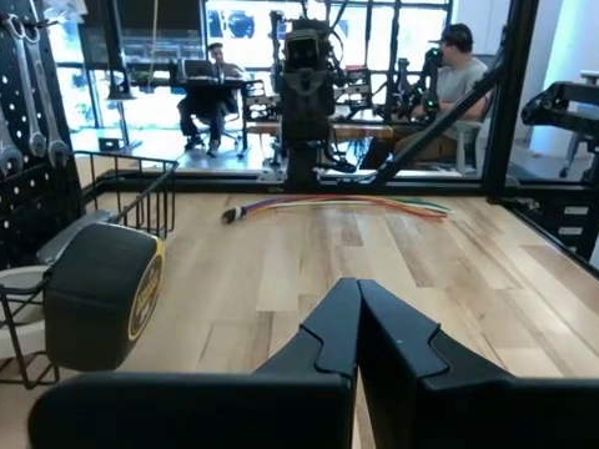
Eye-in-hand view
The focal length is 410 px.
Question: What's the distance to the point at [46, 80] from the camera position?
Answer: 43.8 cm.

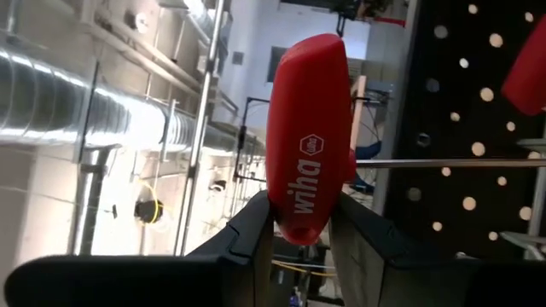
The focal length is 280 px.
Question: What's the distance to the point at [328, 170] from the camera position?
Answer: 8.5 cm.

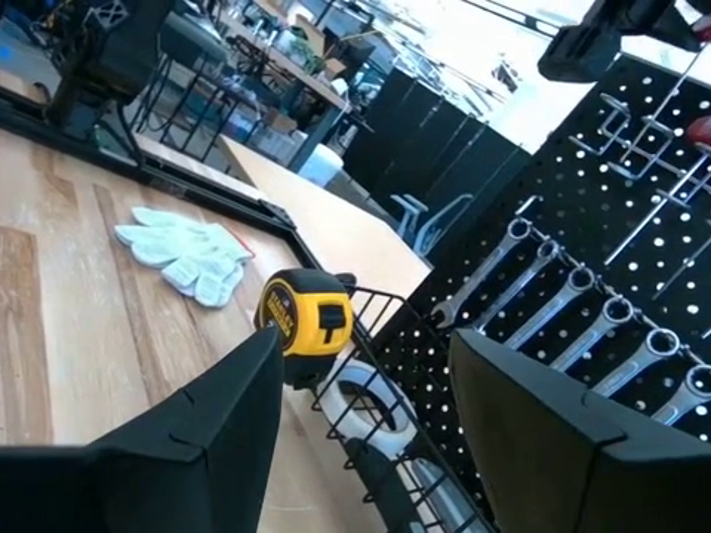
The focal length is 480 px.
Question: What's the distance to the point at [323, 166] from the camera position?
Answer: 344.6 cm.

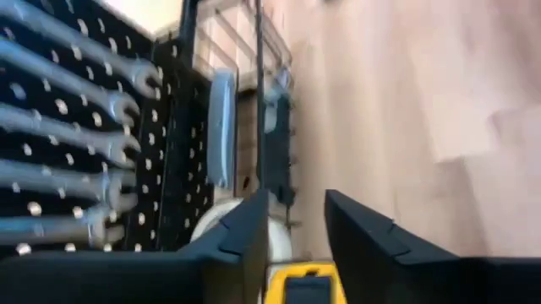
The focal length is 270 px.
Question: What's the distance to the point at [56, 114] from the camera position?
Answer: 19.7 cm.

